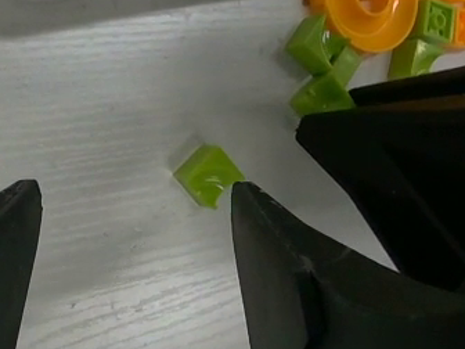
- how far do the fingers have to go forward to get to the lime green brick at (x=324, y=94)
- The remaining forward travel before the fingers are even with the lime green brick at (x=324, y=94) is 5.8 cm.
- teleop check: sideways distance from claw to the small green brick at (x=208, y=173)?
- The side-to-side move that centers the gripper on the small green brick at (x=208, y=173) is 2.1 cm to the right.
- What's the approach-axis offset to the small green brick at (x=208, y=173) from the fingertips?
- The remaining forward travel before the fingers are even with the small green brick at (x=208, y=173) is 2.4 cm.
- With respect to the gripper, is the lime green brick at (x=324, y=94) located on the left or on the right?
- To center on the lime green brick at (x=324, y=94), the arm must translate right.
